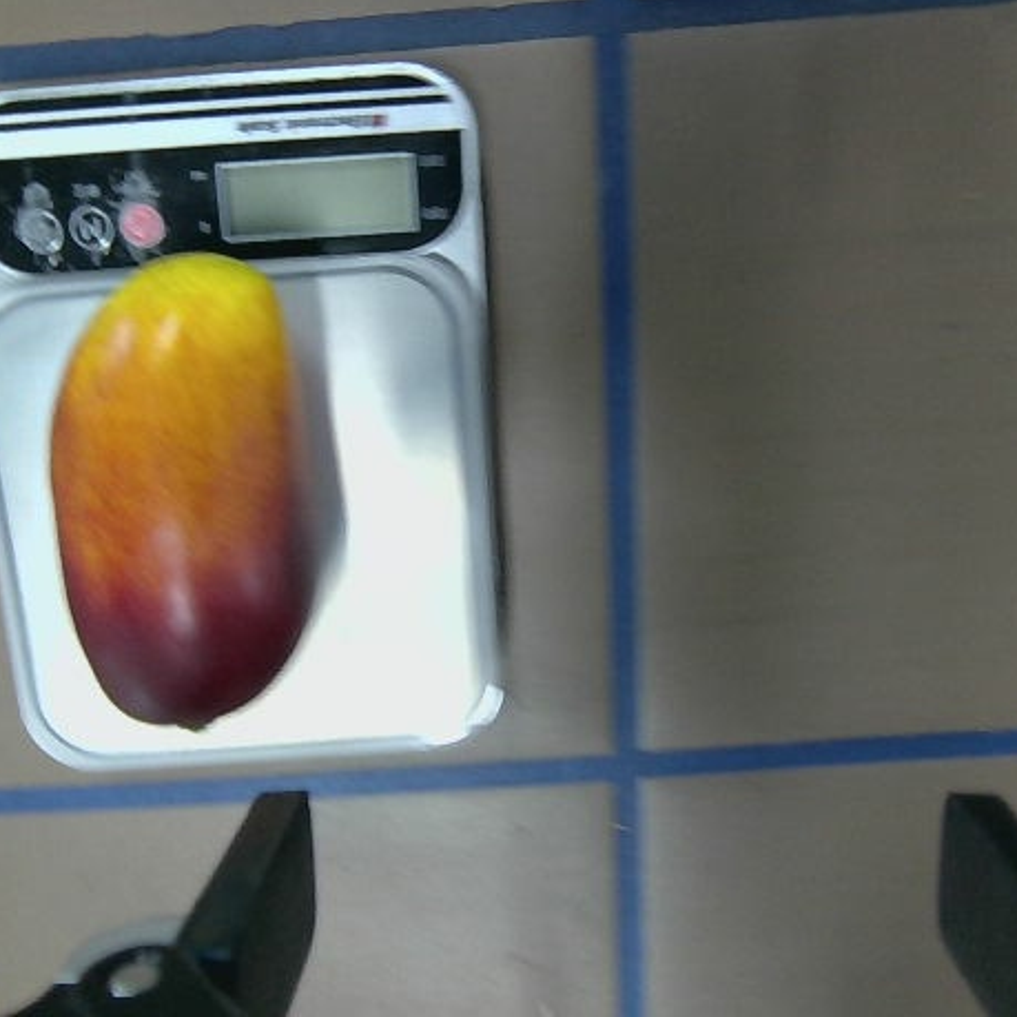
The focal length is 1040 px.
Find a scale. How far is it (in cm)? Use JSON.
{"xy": [329, 176], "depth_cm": 28.8}
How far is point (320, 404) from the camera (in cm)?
30.2
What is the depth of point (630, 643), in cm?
33.8
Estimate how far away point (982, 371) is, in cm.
31.8
